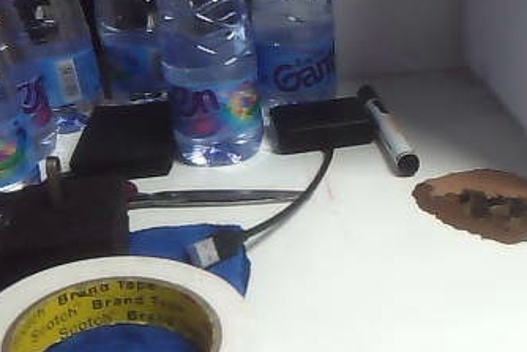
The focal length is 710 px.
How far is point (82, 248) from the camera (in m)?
0.385
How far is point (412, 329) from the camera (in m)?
0.379
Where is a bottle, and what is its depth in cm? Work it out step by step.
Location: (209, 44)
Endpoints: (162, 43), (253, 35)
Size in the image = √((253 - 162)² + (43 - 35)²) = 91 px
True size ≈ 6.7 cm
Depth = focal length · true size / size in the image = 710 · 6.7 / 91 = 52.3 cm
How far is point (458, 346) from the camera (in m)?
0.365
